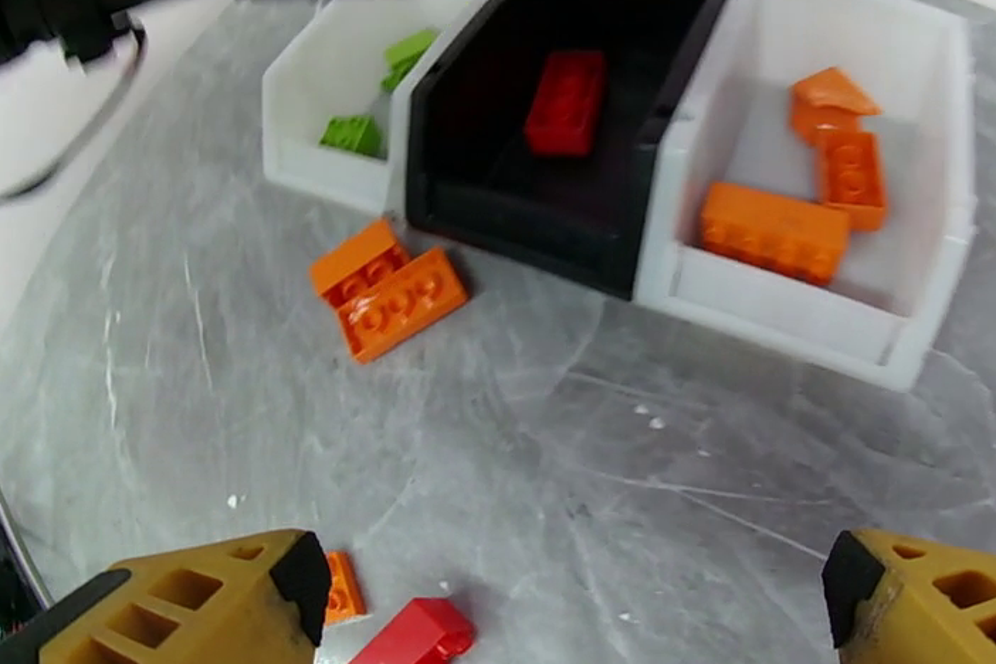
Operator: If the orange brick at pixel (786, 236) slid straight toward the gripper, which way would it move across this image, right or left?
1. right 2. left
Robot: 2
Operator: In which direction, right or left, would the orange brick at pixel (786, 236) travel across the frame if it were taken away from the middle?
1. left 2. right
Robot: 2
